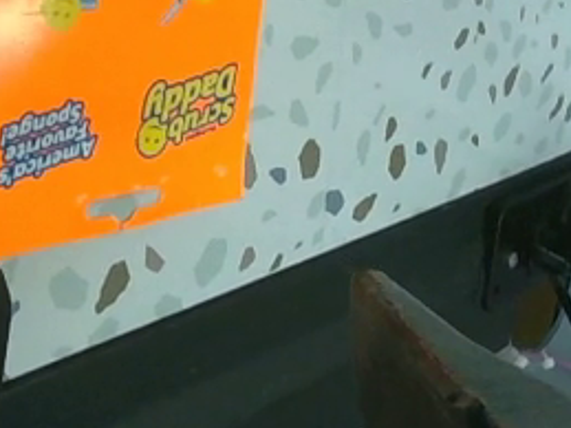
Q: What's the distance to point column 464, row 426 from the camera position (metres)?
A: Measured from the camera, point column 464, row 426 is 0.087 metres away.
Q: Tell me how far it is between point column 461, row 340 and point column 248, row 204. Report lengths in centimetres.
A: From point column 461, row 340 to point column 248, row 204 it is 25.1 centimetres.
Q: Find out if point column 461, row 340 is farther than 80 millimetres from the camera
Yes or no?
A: yes
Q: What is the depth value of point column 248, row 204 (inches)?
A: The distance from the camera to point column 248, row 204 is 14.1 inches.
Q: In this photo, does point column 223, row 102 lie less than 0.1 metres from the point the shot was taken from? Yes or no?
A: no
